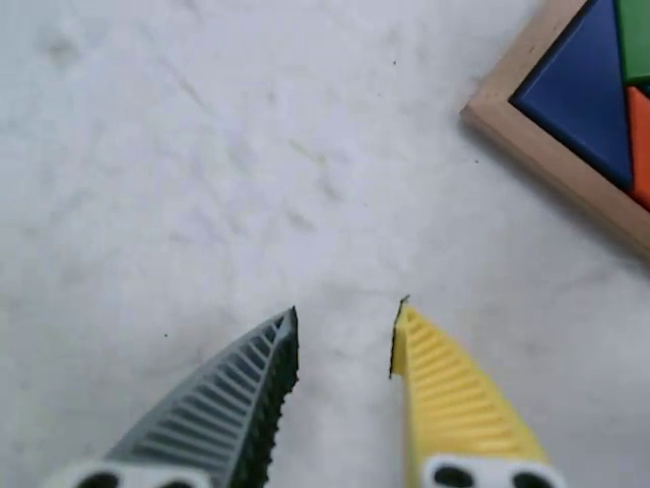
1. How much distance separates the camera from the surface at column 204, row 93?
about 6.6 inches
2. Camera distance of the surface at column 92, row 76?
about 6.7 inches
3. The surface at column 317, row 318 is less than 10 inches from camera, true? Write 1 for yes and 0 for no.
1
